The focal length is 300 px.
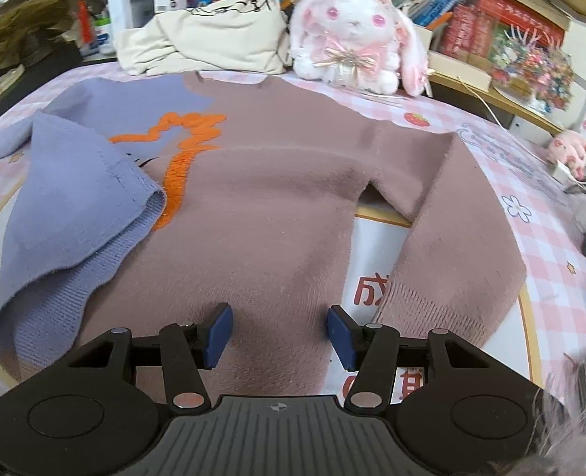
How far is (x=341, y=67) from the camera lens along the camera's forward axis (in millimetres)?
374

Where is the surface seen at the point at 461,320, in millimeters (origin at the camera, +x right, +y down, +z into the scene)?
(103, 49, 157)

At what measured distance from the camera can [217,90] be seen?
0.34 m

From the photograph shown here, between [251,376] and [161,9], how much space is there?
2.050ft

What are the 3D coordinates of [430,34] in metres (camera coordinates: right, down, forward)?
(0.234, -0.337, 0.379)

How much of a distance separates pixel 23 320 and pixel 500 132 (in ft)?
2.05

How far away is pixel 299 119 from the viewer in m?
0.30

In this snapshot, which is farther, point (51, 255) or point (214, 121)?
point (214, 121)

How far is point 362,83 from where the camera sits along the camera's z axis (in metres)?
0.38

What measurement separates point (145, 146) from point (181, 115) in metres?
0.07

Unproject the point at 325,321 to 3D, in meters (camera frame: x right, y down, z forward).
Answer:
(0.018, 0.047, 0.164)

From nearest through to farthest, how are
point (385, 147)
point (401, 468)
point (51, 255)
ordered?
point (401, 468), point (51, 255), point (385, 147)

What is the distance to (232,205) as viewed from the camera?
21.2 cm

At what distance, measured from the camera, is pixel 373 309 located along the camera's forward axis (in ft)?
0.58

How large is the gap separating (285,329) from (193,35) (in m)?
0.50

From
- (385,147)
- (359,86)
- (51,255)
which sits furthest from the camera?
(359,86)

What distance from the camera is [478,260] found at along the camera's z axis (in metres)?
0.18

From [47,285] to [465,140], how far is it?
471 millimetres

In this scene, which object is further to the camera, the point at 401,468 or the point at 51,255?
the point at 51,255

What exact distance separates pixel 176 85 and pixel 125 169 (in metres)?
0.22

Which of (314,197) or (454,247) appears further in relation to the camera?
(314,197)

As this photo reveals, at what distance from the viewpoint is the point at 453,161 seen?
8.75 inches

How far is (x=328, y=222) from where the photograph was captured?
0.681 feet
